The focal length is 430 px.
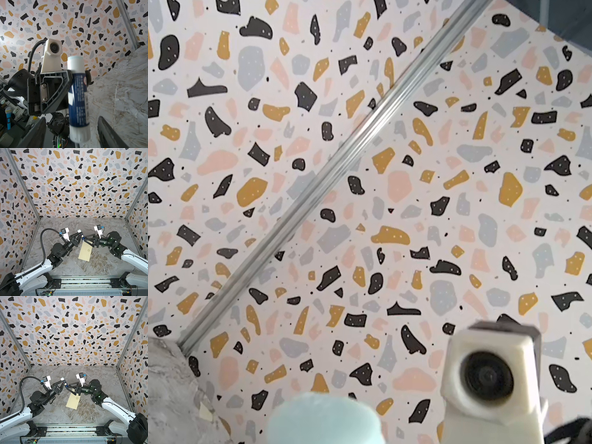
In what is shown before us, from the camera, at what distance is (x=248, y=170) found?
75.9 centimetres

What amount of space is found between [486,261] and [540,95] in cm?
31.3

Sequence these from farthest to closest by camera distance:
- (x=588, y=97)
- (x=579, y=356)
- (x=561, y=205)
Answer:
(x=588, y=97), (x=561, y=205), (x=579, y=356)

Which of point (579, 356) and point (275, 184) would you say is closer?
point (579, 356)

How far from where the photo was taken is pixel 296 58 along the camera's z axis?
27.79 inches

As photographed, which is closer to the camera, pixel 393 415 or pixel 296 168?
pixel 393 415

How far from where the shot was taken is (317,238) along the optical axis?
0.886 m

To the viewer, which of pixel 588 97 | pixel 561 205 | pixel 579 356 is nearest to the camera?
pixel 579 356

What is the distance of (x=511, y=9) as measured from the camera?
3.041 feet

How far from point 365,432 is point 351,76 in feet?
2.588

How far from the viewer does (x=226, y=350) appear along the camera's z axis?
33.82 inches

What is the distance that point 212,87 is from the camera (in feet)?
2.059

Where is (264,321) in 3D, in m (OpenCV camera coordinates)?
(-0.221, 0.195, 0.856)

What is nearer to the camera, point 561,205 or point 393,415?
point 393,415

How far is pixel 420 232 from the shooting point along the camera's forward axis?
0.832m

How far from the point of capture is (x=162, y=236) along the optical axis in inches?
27.49

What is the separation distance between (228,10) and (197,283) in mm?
469

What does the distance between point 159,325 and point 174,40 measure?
0.510 meters

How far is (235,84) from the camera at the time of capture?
2.133ft

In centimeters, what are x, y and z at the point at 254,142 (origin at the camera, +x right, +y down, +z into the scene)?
(-20.2, -12.3, 73.5)

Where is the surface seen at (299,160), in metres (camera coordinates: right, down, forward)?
(-0.141, -0.107, 0.838)

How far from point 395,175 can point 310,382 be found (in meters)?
0.416

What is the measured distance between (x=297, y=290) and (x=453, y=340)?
2.300 ft
